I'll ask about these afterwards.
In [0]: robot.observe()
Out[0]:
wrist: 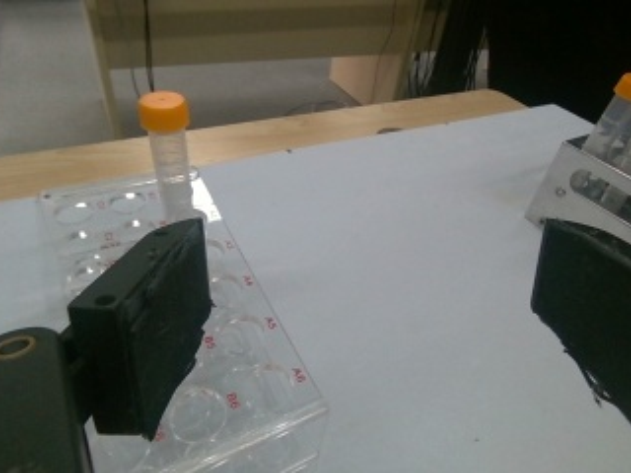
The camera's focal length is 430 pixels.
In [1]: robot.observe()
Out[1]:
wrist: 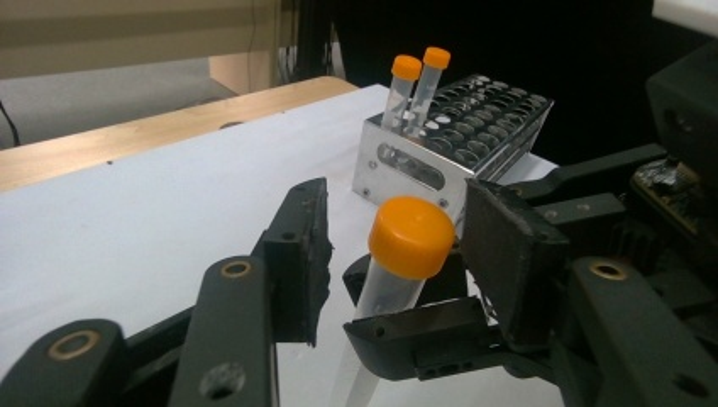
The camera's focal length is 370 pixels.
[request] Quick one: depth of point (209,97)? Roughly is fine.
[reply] 195 centimeters
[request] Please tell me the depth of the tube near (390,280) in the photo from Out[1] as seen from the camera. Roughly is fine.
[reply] 10 centimeters
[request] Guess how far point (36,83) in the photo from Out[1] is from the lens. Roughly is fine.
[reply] 177 centimeters
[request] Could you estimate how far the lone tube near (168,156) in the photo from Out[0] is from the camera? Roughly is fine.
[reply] 20 centimeters
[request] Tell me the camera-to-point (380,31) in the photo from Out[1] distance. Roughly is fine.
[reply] 126 centimeters
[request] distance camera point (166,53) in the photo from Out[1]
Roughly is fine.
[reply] 138 centimeters
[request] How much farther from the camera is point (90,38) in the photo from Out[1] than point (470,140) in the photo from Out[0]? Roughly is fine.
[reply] 73 centimeters
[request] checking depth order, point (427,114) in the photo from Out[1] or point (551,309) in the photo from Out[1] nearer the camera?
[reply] Point (551,309) in the photo from Out[1]
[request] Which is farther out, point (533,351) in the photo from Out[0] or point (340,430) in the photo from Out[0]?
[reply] Point (533,351) in the photo from Out[0]
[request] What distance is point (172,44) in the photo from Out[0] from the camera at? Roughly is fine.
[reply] 135 centimeters
